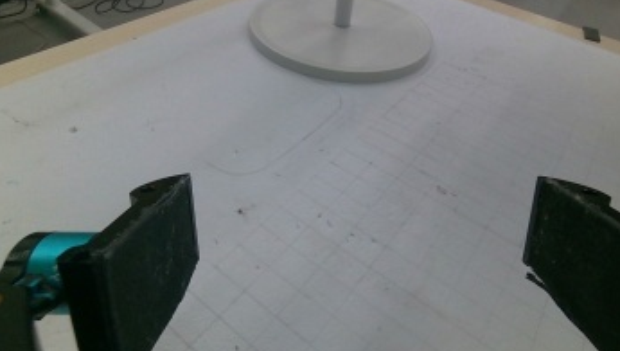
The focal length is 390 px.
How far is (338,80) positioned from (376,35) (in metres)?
0.096

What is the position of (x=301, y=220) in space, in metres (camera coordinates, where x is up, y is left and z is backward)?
(-0.029, 0.006, -0.256)

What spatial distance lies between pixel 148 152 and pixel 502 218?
260mm

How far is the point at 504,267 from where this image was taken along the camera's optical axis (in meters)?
0.241

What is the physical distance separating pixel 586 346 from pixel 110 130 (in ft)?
1.133

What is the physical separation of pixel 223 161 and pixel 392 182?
12.6cm

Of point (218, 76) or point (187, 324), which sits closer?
point (187, 324)

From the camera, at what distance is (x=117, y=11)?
1758mm

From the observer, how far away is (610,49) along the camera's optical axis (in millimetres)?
508

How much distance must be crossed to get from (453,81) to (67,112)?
35.5 cm

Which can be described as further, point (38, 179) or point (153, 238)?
point (38, 179)

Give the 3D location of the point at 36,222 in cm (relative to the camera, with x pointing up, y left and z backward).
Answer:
(-2.9, 16.6, -24.0)

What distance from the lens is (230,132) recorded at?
1.025 feet

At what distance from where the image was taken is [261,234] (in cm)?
24.5

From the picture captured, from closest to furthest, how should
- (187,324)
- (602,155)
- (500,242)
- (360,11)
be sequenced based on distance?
(187,324) → (500,242) → (602,155) → (360,11)

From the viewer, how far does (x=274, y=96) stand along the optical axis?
1.152 ft

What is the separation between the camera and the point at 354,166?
295 mm

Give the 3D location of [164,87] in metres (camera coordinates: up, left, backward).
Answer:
(0.078, 0.129, -0.348)

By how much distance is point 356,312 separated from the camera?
0.703 ft

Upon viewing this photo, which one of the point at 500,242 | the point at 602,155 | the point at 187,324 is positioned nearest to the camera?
the point at 187,324

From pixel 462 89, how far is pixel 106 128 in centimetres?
32.5

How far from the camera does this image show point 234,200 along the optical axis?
10.37 inches
